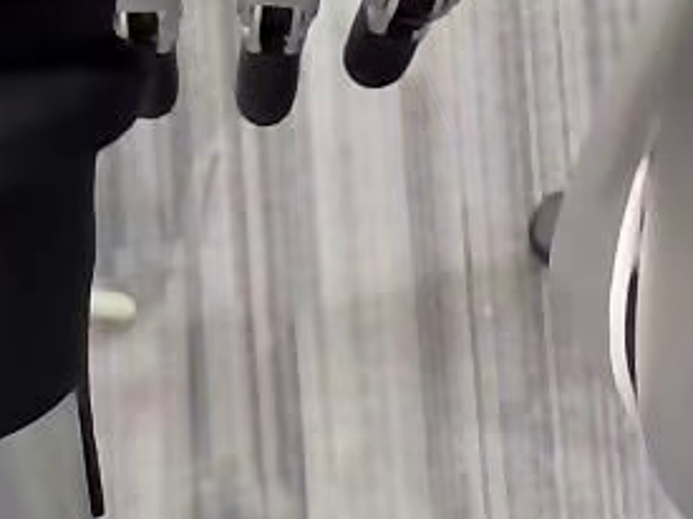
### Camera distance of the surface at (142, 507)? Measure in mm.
Approx. 674 millimeters.

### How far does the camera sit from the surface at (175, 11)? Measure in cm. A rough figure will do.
Approx. 14 centimeters.

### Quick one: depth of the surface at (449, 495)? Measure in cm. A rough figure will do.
Approx. 62 centimeters.

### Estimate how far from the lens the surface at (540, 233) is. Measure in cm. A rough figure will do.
Approx. 61 centimeters.

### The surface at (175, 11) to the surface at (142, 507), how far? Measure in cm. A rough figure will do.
Approx. 62 centimeters.

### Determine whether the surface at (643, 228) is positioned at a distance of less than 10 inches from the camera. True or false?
True.

